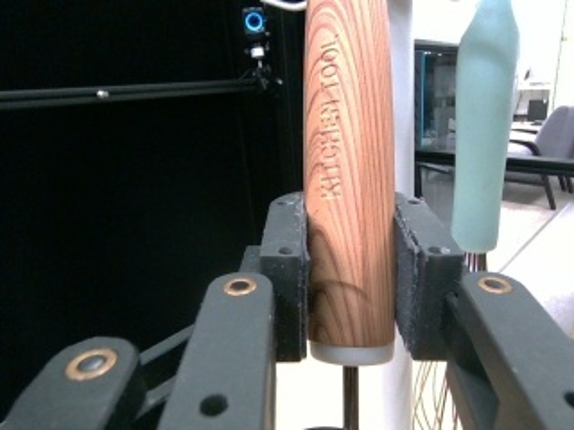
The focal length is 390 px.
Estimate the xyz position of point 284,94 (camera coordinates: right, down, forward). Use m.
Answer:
(-0.006, -0.419, 1.354)

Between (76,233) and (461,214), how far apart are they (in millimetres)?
1130

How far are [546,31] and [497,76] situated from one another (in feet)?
16.12

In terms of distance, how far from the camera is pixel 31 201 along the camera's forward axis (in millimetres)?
1021

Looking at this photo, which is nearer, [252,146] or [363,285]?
[363,285]

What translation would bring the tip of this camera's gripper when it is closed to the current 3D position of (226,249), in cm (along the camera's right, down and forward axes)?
(-23.1, 12.0, 132.3)

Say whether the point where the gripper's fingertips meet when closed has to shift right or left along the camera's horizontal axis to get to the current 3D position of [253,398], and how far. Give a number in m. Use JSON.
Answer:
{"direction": "left", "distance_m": 0.023}

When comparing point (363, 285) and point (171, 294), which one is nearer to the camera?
point (363, 285)

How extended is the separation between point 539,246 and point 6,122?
2.56 meters

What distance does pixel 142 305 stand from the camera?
1.27 m

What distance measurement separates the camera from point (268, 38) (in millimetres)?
1315

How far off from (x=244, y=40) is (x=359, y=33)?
1.34 metres

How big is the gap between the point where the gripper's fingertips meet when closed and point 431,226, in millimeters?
29

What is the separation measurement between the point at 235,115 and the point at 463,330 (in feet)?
4.44

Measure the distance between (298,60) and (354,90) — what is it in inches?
53.66

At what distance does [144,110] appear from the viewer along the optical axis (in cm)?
115.0

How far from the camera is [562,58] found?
3777 millimetres

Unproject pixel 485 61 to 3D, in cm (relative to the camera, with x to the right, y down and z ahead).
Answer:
(8.1, -6.3, 15.2)

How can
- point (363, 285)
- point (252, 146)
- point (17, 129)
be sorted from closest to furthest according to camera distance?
point (363, 285), point (17, 129), point (252, 146)

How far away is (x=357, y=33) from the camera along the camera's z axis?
9.3cm

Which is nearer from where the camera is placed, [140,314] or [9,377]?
[9,377]

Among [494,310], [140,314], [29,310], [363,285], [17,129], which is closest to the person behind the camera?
[494,310]

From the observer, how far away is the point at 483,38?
150 millimetres

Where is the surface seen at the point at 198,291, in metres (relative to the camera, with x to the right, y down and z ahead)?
(-0.305, 0.266, 1.394)

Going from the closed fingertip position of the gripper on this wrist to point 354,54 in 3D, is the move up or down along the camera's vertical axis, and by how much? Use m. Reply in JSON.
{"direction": "up", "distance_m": 0.045}

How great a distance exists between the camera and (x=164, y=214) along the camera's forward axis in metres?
1.25

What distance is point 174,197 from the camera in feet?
4.16
